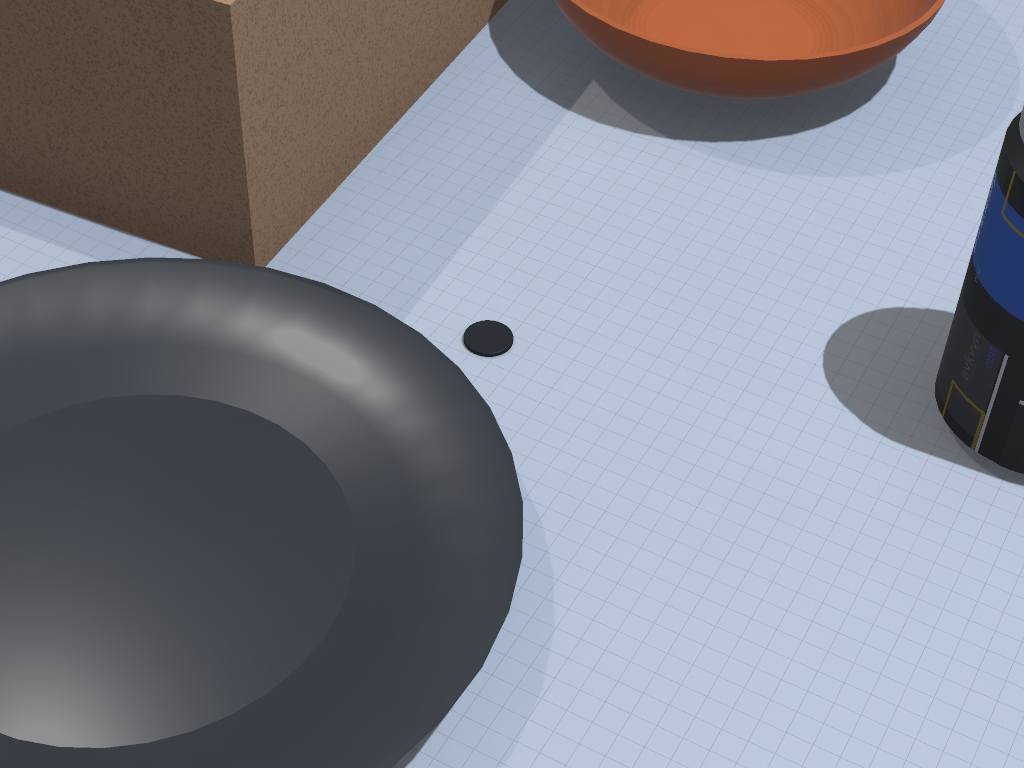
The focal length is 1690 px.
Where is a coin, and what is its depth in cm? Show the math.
Location: (488, 338)
Opposite edges: (463, 338), (512, 338)
Size in pixels = 512 − 463 = 49 px
Actual size ≈ 1.8 cm
Distance from the camera = focal length × actual size / size in pixels = 1690 × 1.8 / 49 = 62.1 cm
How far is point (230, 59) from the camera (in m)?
0.585
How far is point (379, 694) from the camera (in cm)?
49.7
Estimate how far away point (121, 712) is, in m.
0.502
